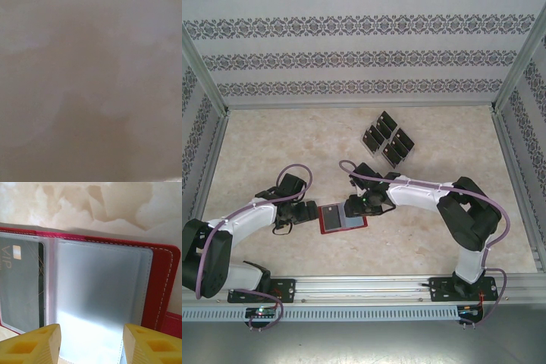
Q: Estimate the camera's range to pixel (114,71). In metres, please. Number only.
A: 0.093
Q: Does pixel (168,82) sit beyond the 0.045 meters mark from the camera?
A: Yes
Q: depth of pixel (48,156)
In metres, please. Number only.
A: 0.095
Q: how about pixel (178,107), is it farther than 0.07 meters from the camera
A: Yes
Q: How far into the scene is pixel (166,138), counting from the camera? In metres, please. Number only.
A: 0.101
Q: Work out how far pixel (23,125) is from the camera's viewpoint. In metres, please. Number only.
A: 0.092
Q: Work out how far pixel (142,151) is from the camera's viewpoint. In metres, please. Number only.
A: 0.101
